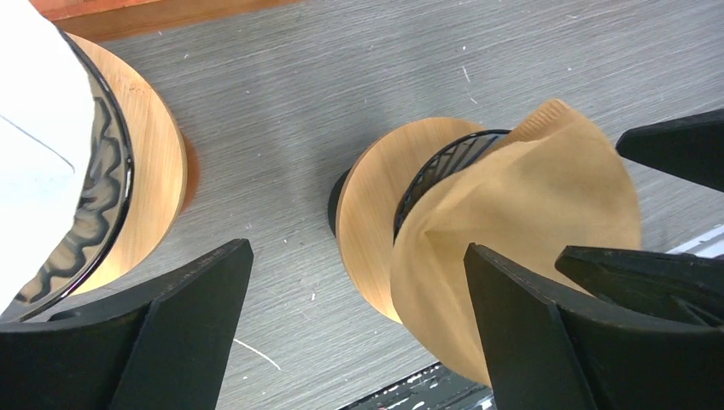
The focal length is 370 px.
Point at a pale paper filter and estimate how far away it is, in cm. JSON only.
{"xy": [541, 198], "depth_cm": 13.6}
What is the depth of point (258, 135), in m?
0.315
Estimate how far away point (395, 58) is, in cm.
34.0
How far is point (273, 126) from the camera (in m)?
0.317
